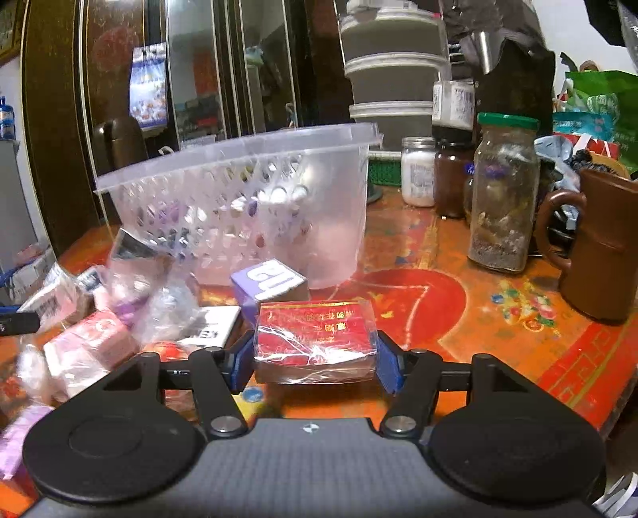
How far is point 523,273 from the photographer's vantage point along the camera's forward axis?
0.775 feet

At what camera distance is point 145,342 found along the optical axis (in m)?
0.17

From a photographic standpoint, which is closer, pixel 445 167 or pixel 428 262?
pixel 428 262

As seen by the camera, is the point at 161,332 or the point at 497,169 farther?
the point at 497,169

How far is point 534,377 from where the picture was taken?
13.9 centimetres

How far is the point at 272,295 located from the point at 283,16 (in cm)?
138.4

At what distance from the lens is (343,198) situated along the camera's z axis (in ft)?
0.69

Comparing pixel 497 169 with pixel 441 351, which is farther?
pixel 497 169

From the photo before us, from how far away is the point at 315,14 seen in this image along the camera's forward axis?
1001mm

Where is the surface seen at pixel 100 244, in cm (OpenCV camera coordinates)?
(-44.6, -4.7, 49.2)

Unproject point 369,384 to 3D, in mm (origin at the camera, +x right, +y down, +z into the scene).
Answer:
(31, 69, 161)

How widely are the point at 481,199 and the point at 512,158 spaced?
4.9 cm

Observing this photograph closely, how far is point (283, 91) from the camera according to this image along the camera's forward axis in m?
2.16

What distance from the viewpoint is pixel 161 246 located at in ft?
0.88

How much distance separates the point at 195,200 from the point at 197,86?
108.8 cm

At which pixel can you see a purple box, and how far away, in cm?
(271, 285), 19.0 cm

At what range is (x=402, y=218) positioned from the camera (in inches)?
15.70

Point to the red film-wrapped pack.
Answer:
(316, 341)

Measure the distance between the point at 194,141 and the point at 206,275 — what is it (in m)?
1.04
